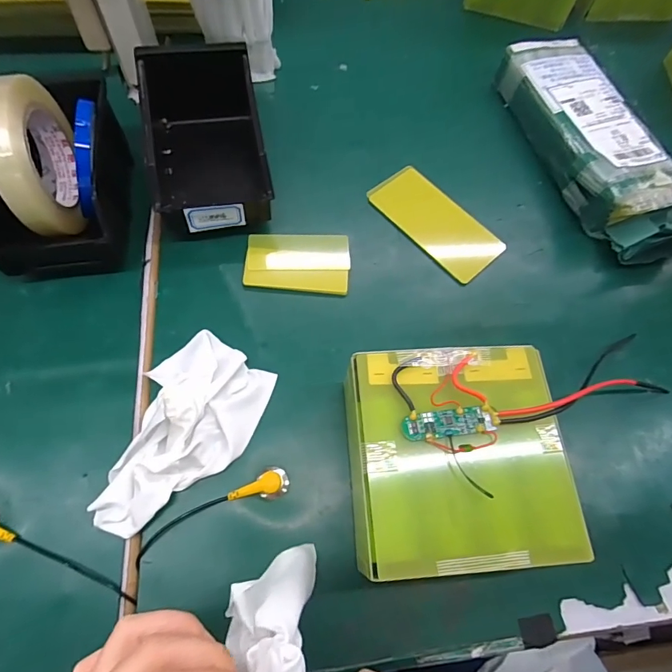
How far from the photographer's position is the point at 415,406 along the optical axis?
286mm

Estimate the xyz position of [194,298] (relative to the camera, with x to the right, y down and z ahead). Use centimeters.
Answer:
(-12.8, -3.4, 38.6)

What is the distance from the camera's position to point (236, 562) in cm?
30.6

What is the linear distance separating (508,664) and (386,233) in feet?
1.390

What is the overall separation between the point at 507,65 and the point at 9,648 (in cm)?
69.8

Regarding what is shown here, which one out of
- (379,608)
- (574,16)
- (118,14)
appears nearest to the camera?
(379,608)

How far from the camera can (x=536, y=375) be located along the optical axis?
1.008ft

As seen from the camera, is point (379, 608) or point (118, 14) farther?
point (118, 14)

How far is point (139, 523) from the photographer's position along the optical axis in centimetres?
29.7

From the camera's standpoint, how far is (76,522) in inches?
11.92

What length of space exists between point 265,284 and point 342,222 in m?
0.104

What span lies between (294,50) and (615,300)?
0.470 meters

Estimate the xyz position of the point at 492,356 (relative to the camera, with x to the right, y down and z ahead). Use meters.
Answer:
(0.114, 0.015, 0.309)

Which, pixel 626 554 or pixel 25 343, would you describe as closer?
pixel 626 554

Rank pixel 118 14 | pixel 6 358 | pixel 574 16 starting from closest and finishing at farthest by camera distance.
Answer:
pixel 6 358, pixel 118 14, pixel 574 16

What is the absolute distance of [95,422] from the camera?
33.5 cm

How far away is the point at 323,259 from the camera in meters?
0.409

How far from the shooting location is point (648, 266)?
1.431 ft

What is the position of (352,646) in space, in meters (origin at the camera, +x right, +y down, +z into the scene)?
(0.011, 0.211, 0.289)

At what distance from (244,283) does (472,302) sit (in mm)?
218

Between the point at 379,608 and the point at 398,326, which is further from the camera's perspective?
the point at 398,326

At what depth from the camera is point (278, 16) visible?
1.775 ft

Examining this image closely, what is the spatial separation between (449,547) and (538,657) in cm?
25.0
